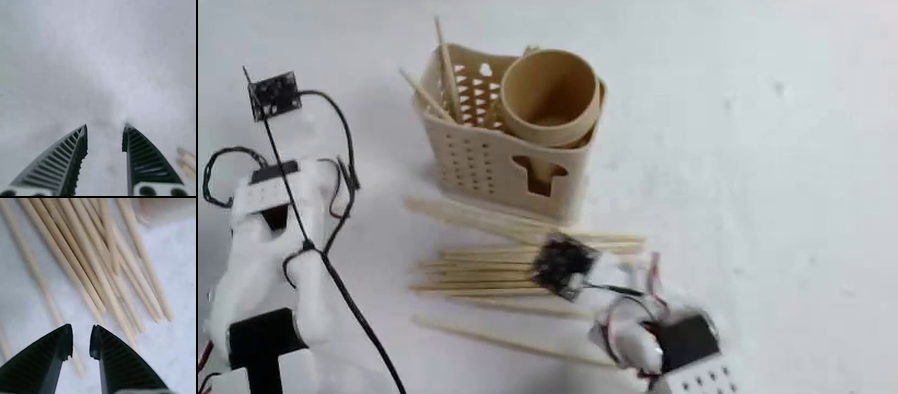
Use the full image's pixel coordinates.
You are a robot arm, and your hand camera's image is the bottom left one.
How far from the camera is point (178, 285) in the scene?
0.209 meters

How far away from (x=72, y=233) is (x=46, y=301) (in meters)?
0.054

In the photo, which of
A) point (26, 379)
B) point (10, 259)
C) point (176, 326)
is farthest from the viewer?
point (176, 326)

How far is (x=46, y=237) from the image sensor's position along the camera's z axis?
16.0cm

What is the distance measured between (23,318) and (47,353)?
0.070 metres

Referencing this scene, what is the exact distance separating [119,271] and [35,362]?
0.109 metres

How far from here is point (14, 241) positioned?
0.505ft

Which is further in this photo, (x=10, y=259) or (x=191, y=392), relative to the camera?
(x=191, y=392)

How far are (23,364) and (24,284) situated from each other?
8.0 cm

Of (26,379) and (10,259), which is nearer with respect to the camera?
(26,379)

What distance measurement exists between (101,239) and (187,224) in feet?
0.265

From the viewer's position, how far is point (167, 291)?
0.675ft

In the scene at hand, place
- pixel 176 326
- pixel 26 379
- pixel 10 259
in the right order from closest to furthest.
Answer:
pixel 26 379, pixel 10 259, pixel 176 326

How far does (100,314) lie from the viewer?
0.600ft

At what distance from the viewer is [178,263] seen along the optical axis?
8.05 inches

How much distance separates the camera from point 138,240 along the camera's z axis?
0.187 meters

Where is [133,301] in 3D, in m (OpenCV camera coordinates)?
(0.030, 0.005, 0.192)

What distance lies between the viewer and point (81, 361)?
187 millimetres

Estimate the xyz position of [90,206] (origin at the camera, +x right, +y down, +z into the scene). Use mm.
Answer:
(-6, -67, 168)

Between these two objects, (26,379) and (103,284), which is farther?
(103,284)

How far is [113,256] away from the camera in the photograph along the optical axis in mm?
180

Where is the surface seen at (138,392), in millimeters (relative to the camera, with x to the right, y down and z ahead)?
(13, 32, 78)

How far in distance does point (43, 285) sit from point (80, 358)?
6.9 centimetres
